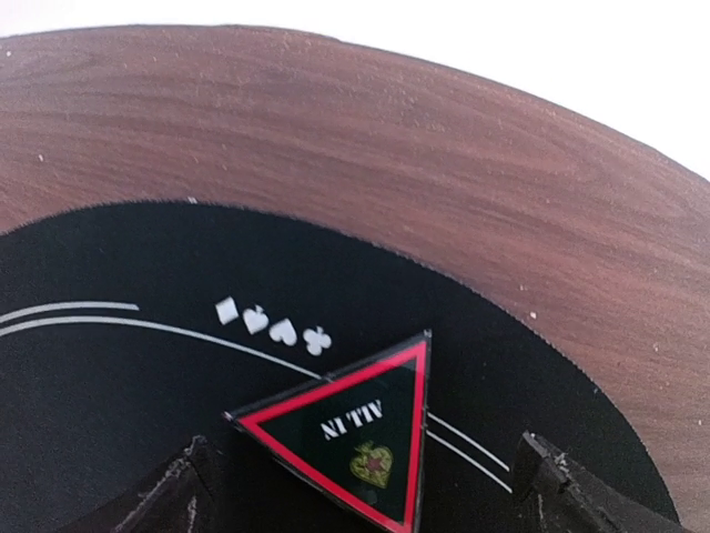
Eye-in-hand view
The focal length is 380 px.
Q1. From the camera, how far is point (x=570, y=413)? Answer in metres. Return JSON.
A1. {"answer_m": 0.115}

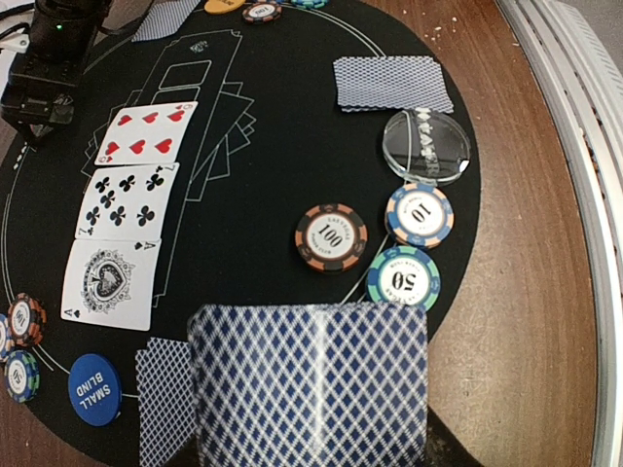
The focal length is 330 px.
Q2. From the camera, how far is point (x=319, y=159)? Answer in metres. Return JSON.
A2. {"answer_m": 0.210}

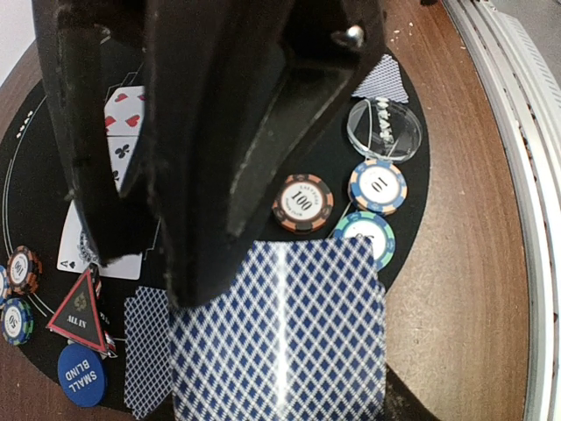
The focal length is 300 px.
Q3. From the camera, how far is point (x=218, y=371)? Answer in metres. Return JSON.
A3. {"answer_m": 0.063}

